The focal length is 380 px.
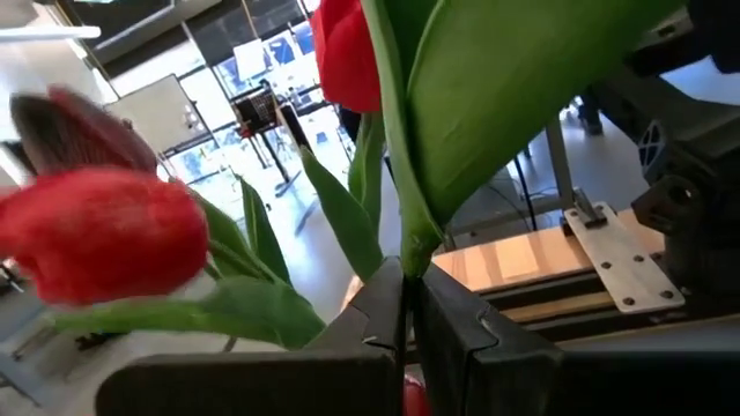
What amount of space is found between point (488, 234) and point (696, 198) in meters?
1.771

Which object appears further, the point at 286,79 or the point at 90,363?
the point at 286,79

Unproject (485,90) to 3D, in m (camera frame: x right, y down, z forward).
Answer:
(0.020, -0.022, 0.068)

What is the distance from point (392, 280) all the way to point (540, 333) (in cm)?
32.9

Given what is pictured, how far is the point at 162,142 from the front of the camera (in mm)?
4496

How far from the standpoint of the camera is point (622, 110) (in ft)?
1.027

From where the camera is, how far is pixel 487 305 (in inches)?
2.93

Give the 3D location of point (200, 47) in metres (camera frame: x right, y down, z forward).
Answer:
(-1.991, -1.883, 4.272)

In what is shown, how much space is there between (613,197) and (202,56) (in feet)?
14.281

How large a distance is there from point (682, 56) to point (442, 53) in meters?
0.186

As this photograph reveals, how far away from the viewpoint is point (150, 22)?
164.57 inches

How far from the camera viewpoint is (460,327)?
0.215 feet

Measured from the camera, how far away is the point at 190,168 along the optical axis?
14.935ft

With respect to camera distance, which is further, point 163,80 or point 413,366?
point 163,80

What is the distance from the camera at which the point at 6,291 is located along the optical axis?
2544 millimetres

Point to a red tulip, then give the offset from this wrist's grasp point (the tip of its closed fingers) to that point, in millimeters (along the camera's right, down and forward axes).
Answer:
[346,46], offset (-19, -74, 14)

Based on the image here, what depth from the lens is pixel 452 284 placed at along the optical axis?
85 millimetres

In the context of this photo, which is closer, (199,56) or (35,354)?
(35,354)
